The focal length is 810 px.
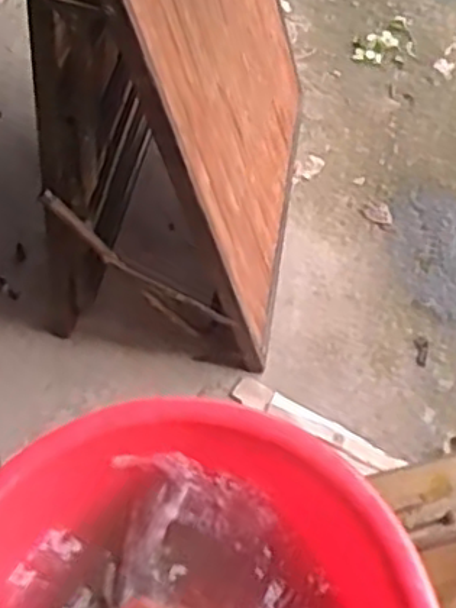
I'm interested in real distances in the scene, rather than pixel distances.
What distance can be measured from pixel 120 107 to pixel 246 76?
415 mm

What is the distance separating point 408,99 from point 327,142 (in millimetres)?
298

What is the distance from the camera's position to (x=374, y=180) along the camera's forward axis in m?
2.092

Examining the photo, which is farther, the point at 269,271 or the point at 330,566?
the point at 269,271

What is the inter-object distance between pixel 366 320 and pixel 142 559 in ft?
4.017

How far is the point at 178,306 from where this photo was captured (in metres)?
1.705

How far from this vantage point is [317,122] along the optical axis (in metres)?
2.219

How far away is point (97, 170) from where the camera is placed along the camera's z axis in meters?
1.466

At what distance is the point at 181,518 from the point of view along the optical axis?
68.2cm

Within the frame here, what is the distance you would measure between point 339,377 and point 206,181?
1.875 feet

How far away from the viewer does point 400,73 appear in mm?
2323

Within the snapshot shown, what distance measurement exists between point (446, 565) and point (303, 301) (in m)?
0.885

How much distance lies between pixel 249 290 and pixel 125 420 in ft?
3.190

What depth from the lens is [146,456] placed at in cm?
67.8

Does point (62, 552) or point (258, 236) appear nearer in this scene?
point (62, 552)

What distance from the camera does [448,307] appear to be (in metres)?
1.823

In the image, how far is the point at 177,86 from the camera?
1.269 metres

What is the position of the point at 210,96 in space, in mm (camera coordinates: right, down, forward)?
(-32, -389, 1471)

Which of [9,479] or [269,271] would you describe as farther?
[269,271]

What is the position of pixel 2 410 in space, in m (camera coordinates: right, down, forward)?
(-0.464, 0.207, 1.738)

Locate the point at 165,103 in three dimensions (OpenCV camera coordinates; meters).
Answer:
(-0.095, -0.306, 1.197)
